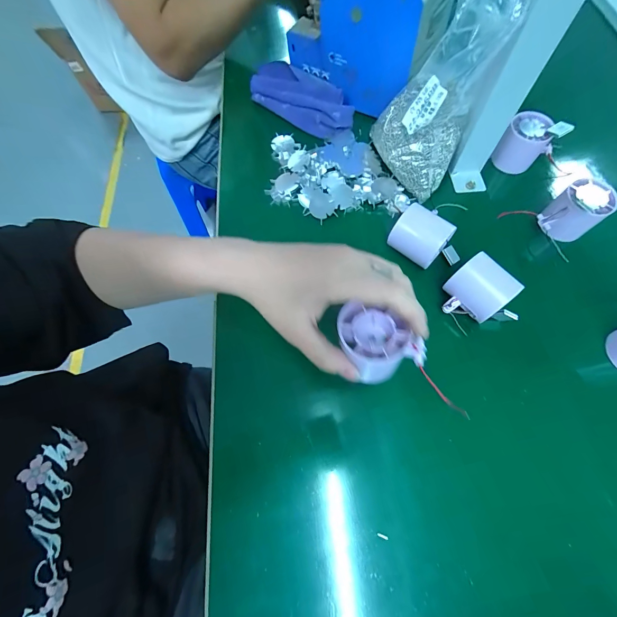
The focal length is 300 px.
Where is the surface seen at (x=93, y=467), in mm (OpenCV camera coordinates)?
(-192, 142, 279)

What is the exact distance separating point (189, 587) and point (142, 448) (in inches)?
6.13

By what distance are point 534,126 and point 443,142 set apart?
151 mm

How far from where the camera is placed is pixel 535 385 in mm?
318

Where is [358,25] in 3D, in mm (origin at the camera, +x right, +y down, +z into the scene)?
(62, -345, 359)

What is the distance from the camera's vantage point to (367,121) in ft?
1.47

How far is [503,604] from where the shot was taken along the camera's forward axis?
9.27 inches

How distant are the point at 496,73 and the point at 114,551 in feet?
1.82

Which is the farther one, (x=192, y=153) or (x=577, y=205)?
(x=192, y=153)

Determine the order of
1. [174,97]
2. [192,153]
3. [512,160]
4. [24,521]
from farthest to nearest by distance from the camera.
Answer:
[192,153], [174,97], [512,160], [24,521]

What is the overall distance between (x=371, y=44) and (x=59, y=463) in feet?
1.82

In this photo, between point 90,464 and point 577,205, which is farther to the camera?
point 577,205

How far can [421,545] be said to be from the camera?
25.4 centimetres

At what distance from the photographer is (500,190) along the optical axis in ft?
1.48

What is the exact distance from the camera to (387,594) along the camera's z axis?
242 mm

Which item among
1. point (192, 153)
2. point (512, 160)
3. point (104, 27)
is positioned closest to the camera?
point (512, 160)

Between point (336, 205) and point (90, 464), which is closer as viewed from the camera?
point (90, 464)

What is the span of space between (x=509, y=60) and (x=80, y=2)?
604mm

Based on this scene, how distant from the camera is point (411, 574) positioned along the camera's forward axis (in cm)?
24.7

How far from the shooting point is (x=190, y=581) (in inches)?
12.69

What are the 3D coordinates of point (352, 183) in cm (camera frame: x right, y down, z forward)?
(5.8, -16.3, 38.5)

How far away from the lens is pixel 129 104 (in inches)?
23.69

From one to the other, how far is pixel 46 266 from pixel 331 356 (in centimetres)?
25.3
